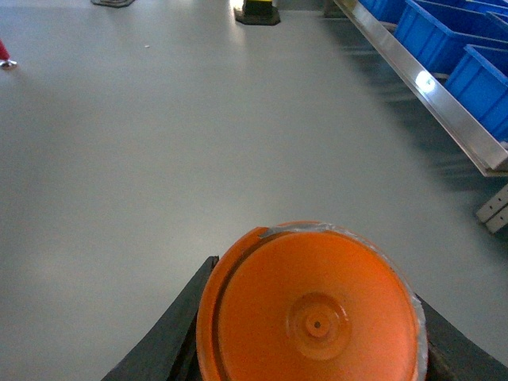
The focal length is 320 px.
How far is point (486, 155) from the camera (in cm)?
111.5
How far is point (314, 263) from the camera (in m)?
0.067
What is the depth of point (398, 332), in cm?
6.5
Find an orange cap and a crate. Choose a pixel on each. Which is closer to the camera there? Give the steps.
Orange cap: pixel (304, 302), depth ≈ 6.5 cm
Crate: pixel (477, 82), depth ≈ 116.5 cm
Depths: 6.5 < 116.5
Closer: orange cap
